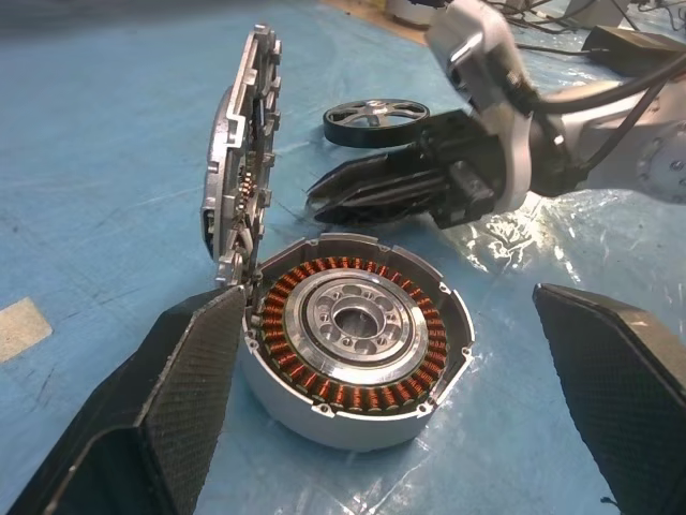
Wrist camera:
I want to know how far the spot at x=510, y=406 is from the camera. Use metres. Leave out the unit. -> 0.20
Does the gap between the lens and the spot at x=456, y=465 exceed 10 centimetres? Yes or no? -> yes
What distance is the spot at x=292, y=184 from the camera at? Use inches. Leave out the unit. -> 12
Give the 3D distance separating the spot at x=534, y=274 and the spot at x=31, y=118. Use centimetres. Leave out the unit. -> 37
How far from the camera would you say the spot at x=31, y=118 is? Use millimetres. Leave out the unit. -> 306
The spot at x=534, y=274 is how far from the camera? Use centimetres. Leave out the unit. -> 28
